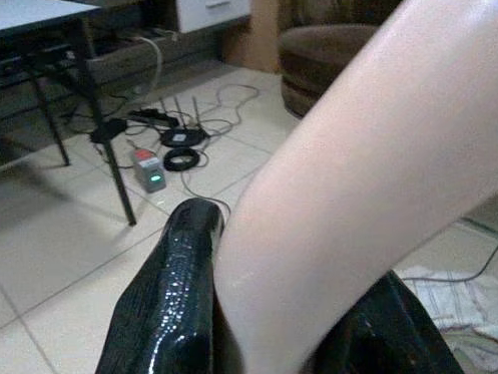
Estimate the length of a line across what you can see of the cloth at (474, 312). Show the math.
True span ≈ 19.3 cm
Edges: (472, 279), (478, 367)
Apparent span = √((478 - 472)² + (367 - 279)²) = 88 px
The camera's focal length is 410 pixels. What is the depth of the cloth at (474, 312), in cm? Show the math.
Distance from the camera = focal length · true span / apparent span = 410 · 19.3 / 88 = 89.9 cm
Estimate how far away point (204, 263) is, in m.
0.064
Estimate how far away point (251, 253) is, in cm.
6.2
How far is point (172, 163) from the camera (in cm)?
144.6
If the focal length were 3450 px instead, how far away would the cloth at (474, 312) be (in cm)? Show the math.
Distance from the camera = focal length · true span / apparent span = 3450 · 19.3 / 88 = 756.6 cm
